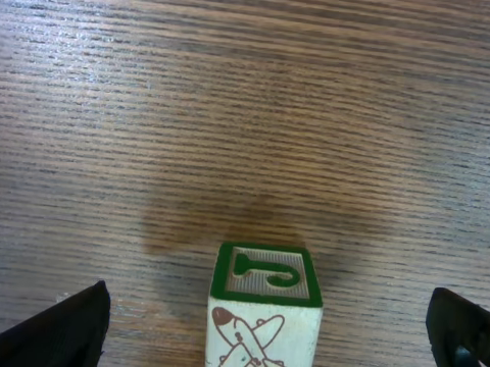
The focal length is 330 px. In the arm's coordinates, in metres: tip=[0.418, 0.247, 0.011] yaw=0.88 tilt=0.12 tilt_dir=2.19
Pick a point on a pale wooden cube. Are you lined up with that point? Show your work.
Pale wooden cube: at (265, 295)
Where the gripper would land: (267, 304)
Error right in the image ≈ 0.000 m
Error up in the image ≈ 0.009 m
Image right, in the arm's axes = (cos(yaw), sin(yaw)) = (cos(0.88), sin(0.88)) = (0.637, 0.771)
Image up, in the arm's axes = (-sin(yaw), cos(yaw)) = (-0.771, 0.637)
Move = error right × image right + error up × image up = 0.000 × (0.637, 0.771) + 0.009 × (-0.771, 0.637) = (-0.007, 0.006) m
Target = tip + move = (0.418, 0.247) + (-0.007, 0.006) = (0.411, 0.253) m
Length of the move = √((-0.007)² + 0.006²) = 0.009 m
Lined up (within 0.02 m)? 0.009 < 0.02, so yes
